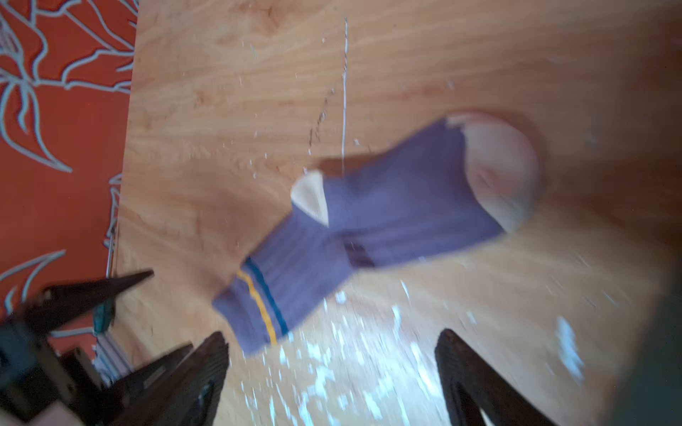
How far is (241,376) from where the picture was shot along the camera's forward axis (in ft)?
0.940

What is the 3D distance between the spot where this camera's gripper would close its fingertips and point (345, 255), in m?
0.115

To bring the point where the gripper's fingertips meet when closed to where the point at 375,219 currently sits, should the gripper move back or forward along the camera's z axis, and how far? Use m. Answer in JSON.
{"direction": "forward", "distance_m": 0.103}

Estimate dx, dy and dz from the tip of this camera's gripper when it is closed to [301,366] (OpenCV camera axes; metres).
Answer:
(-0.031, 0.101, 0.146)

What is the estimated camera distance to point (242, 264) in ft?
0.911

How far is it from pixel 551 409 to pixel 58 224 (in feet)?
2.537

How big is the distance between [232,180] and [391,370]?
265 millimetres

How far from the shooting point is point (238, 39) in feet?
1.043

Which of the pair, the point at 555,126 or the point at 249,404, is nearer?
the point at 555,126

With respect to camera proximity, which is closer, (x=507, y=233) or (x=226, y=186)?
(x=507, y=233)

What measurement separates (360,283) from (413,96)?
0.503 ft

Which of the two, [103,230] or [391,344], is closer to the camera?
[391,344]

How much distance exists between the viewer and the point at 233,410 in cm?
29.2

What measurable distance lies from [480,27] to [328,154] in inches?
5.72

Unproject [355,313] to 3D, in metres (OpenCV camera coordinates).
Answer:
(0.020, 0.089, 0.211)

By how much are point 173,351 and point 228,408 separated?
0.380ft

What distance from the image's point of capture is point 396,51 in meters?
0.200

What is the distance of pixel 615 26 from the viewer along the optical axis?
0.437ft

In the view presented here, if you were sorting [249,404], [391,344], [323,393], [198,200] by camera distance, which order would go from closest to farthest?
[391,344], [323,393], [249,404], [198,200]

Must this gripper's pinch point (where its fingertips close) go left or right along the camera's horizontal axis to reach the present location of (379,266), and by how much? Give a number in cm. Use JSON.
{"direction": "right", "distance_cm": 4.0}

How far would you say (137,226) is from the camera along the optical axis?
0.470m

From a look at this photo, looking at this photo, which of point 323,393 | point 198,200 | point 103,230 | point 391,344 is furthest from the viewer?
point 103,230

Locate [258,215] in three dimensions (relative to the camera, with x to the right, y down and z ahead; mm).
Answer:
(-89, 10, 284)

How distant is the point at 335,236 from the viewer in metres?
0.216

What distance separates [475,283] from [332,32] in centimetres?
24.3

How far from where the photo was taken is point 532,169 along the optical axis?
150 millimetres

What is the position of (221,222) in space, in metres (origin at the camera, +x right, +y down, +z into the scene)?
(-0.150, 0.020, 0.321)
